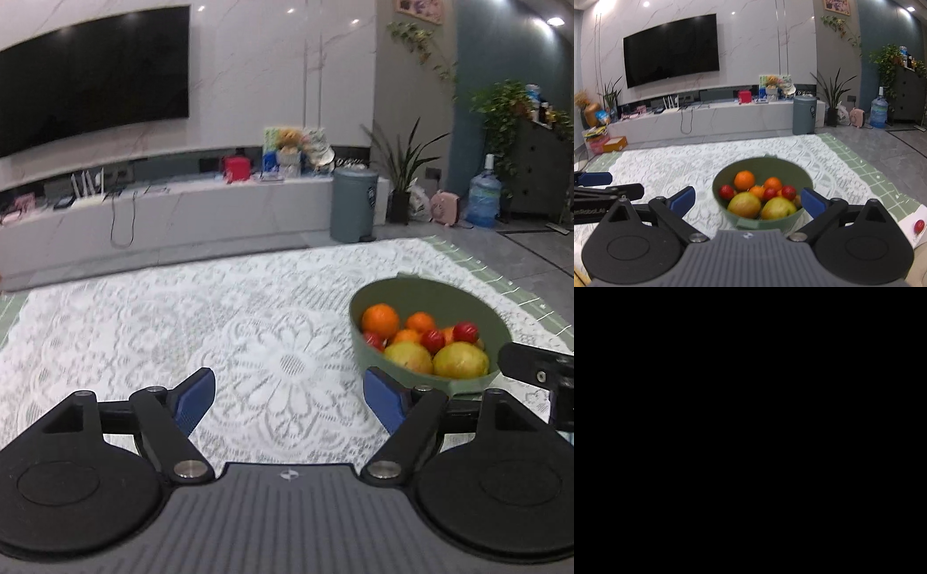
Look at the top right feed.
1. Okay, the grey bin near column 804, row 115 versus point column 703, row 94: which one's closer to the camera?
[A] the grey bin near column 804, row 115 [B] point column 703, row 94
[A] the grey bin near column 804, row 115
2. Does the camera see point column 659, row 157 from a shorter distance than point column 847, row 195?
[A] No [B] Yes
[A] No
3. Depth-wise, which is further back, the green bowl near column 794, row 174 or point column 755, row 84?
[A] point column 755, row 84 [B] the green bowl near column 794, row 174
[A] point column 755, row 84
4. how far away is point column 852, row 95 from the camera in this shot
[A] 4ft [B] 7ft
[B] 7ft
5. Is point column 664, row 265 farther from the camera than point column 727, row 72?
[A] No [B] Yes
[A] No
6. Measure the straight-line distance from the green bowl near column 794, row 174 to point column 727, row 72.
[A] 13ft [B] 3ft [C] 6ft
[C] 6ft
